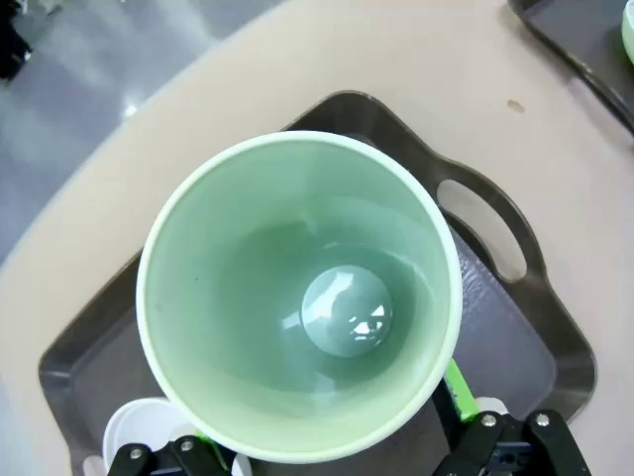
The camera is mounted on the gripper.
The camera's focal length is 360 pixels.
foreground pick, pixel (490, 16) vs pixel (97, 390)	Pixel (97, 390).
foreground pick, pixel (356, 357) vs pixel (463, 221)	Pixel (356, 357).
foreground pick, pixel (620, 256) vs pixel (62, 189)	Pixel (620, 256).
pixel (580, 88) depth value	25.4 cm.
